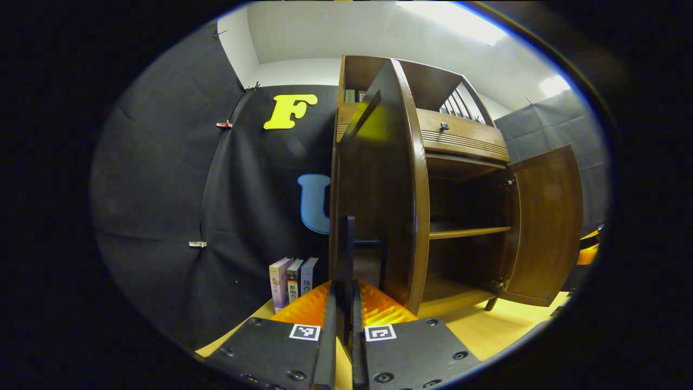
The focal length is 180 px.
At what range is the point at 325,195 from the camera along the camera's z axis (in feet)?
2.755

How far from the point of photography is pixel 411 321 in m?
0.063

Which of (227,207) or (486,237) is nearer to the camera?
(486,237)

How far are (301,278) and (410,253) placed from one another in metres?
0.460

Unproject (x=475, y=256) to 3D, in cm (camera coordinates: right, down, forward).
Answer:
(55.3, 28.0, 53.7)

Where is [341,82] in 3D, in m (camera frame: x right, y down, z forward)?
(-0.009, -0.457, 0.481)

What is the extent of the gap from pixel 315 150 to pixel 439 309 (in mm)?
959

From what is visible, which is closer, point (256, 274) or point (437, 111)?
point (256, 274)

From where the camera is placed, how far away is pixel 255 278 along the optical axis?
703mm

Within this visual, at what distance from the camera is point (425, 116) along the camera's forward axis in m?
0.405

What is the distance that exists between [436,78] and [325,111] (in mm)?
668

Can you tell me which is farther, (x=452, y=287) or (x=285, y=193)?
(x=285, y=193)

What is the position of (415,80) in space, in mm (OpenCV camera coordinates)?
(356, -659, 620)

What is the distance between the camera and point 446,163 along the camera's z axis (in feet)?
1.438

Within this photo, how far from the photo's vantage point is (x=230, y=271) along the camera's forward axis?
2.174 ft

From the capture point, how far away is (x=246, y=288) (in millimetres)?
672

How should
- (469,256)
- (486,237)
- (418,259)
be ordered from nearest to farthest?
(418,259), (486,237), (469,256)

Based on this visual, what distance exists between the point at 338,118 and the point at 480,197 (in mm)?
631

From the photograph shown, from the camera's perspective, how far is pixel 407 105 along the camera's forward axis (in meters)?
0.115

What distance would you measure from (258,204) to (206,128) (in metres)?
0.550

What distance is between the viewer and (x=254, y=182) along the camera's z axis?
0.782m

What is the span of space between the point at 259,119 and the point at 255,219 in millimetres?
654

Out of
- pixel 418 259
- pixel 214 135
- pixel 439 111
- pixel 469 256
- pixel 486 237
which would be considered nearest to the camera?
pixel 418 259
